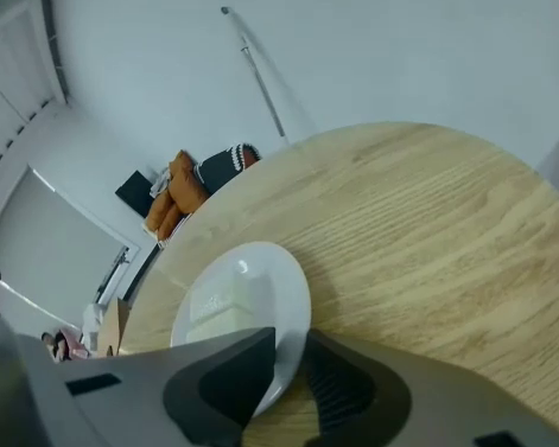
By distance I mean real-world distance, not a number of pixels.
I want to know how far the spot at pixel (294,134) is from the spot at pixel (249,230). 62.8 centimetres
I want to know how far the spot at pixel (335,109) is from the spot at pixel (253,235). 56.0 centimetres
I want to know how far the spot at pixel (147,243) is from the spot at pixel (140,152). 152.8 centimetres
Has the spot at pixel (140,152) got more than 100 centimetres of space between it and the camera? Yes
